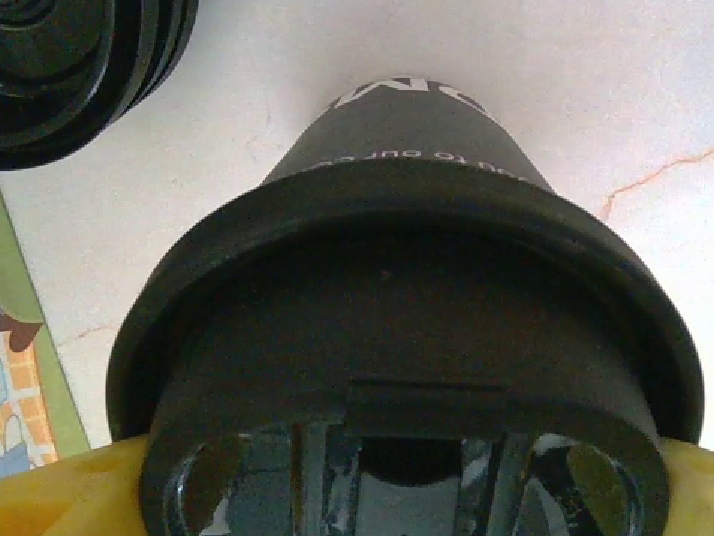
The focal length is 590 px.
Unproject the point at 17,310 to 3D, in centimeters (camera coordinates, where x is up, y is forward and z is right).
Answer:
(-1.5, 20.9, -11.7)

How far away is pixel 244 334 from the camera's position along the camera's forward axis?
0.235 feet

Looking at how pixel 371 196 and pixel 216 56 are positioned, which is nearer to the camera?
pixel 371 196

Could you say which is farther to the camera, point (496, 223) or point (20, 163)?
point (20, 163)

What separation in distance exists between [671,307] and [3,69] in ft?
0.492

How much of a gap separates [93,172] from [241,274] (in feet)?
0.435

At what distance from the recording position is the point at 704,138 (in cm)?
16.7

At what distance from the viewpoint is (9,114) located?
5.47 inches

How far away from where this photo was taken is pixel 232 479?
0.264 feet

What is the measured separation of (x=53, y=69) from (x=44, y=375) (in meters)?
0.131

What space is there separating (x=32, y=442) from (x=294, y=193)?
0.199 m

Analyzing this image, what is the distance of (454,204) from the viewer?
0.070 m

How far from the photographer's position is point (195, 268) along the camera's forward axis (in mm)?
77

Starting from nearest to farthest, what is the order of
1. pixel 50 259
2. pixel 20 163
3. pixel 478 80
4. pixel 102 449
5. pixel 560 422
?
pixel 560 422, pixel 102 449, pixel 20 163, pixel 478 80, pixel 50 259

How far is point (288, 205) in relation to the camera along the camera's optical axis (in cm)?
7.3

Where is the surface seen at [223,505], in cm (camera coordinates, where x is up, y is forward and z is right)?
(-3.3, 8.3, -1.8)

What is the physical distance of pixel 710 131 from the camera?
166mm

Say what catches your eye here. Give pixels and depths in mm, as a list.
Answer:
- worktop (698,32): 152 mm
